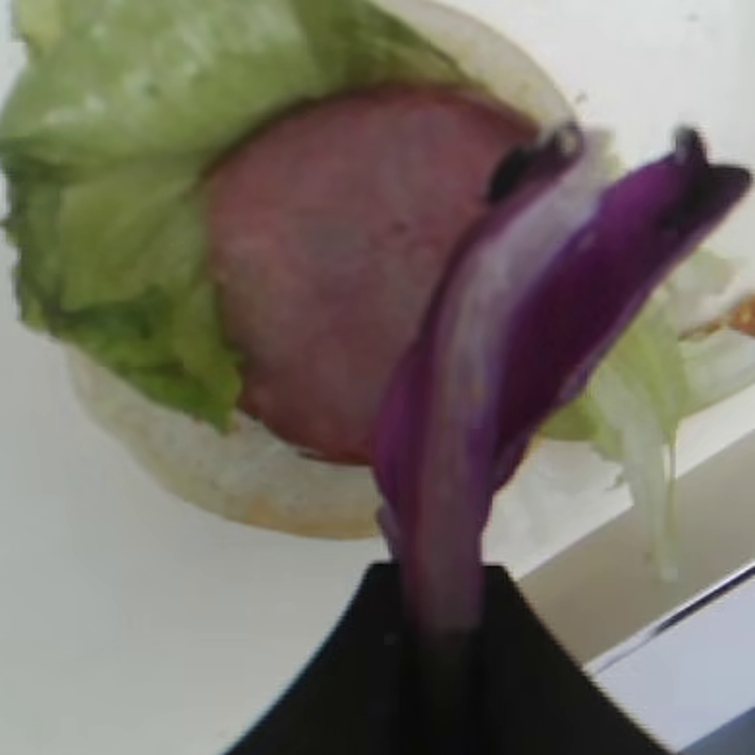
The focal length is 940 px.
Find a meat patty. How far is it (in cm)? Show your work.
Pixel: (346, 203)
Edges: (243, 408), (410, 85)
Apparent size = √((410 - 243)² + (408 - 85)²) = 364 px
Real size ≈ 5.6 cm
Distance = focal length · real size / apparent size = 940 · 5.6 / 364 = 14.5 cm
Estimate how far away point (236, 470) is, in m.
0.17
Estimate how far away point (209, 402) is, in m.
0.13
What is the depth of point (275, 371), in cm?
14.8
